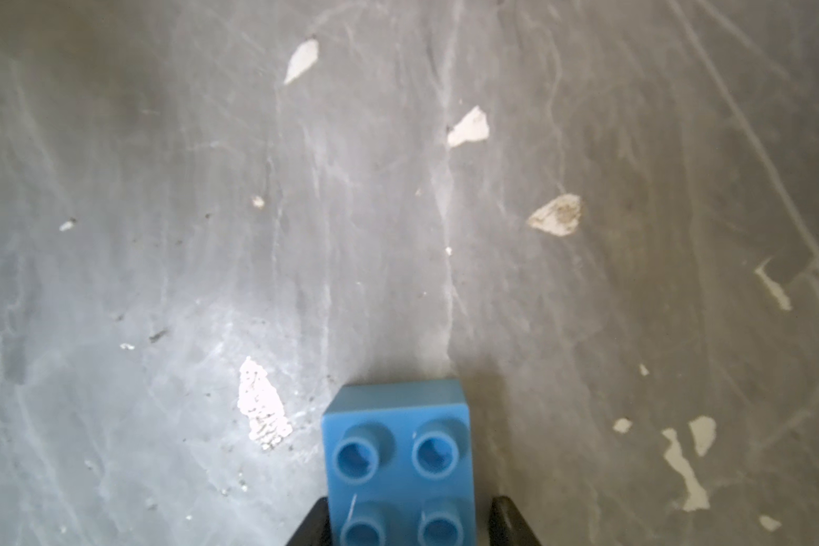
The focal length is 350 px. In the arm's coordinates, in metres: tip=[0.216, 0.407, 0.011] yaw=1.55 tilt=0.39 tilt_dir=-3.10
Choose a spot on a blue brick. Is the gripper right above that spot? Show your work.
Blue brick: pixel (393, 430)
Spot straight below the gripper: (409, 515)
Offset right in the image ≈ -0.004 m
Offset up in the image ≈ 0.029 m
Image right, in the arm's axes = (cos(yaw), sin(yaw)) = (cos(1.55), sin(1.55)) = (0.021, 1.000)
Image up, in the arm's axes = (-sin(yaw), cos(yaw)) = (-1.000, 0.021)
Move = offset right · image right + offset up · image up = -0.004 · (0.021, 1.000) + 0.029 · (-1.000, 0.021) = (-0.029, -0.003) m
New position = tip + move = (0.216, 0.407) + (-0.029, -0.003) = (0.187, 0.404) m
Distance to move = √((-0.029)² + (-0.003)²) = 0.029 m
Lined up (within 0.02 m)? 0.029 ≥ 0.02, so no
